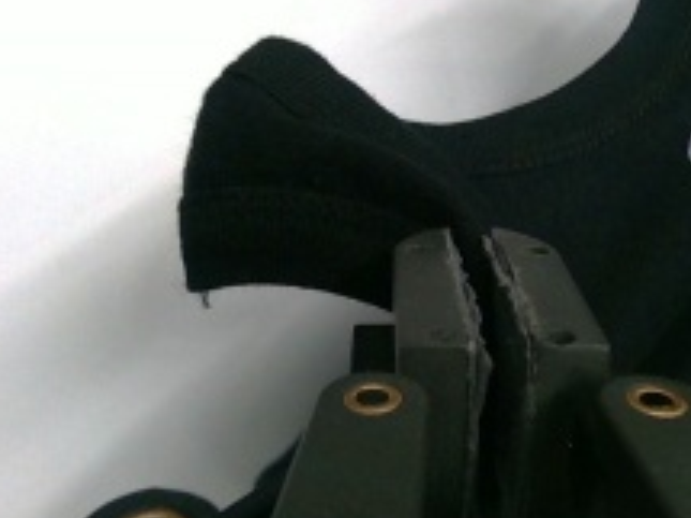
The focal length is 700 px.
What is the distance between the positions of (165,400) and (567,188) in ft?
0.328

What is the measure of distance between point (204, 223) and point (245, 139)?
0.015 m

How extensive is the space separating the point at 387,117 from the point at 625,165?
0.051 metres

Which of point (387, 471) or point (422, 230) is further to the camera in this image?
point (422, 230)

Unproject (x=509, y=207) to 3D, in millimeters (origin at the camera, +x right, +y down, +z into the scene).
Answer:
(30, -9, 125)

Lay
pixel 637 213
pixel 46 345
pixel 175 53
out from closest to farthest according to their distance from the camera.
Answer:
pixel 637 213 → pixel 46 345 → pixel 175 53

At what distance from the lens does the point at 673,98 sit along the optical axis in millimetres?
143

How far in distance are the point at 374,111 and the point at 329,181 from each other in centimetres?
1.8

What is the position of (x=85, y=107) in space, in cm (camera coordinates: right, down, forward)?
(-7.4, -4.4, 20.7)

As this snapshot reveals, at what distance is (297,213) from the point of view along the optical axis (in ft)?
0.363

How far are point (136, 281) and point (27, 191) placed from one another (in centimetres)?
4.1

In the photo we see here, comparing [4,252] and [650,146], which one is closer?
[650,146]

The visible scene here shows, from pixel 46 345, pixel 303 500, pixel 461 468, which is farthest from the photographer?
pixel 46 345

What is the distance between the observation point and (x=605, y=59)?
15.5 centimetres

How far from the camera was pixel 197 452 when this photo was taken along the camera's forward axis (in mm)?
157

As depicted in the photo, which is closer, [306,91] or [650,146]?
[306,91]

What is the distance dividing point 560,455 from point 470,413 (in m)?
0.011

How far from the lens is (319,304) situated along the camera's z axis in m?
0.179

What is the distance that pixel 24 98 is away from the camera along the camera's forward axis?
0.207 m

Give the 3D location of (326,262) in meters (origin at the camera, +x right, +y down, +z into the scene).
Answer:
(-0.003, 0.000, 0.114)

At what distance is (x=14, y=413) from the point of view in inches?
6.24

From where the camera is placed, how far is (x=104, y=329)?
0.560 feet

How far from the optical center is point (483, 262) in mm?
104
